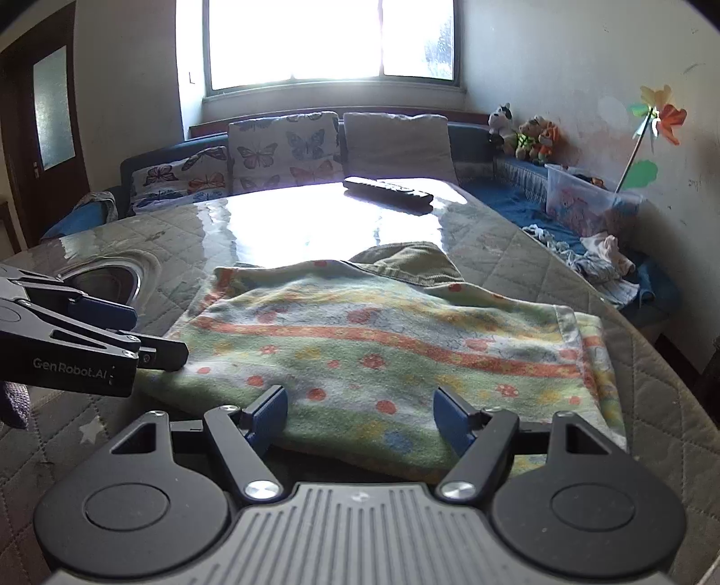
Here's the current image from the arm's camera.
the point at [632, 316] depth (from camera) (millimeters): 763
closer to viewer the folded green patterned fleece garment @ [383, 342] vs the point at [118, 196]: folded green patterned fleece garment @ [383, 342]
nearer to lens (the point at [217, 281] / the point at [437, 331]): point at [437, 331]
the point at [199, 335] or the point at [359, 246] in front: point at [199, 335]
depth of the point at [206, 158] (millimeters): 1531
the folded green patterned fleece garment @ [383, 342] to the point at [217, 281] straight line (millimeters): 166
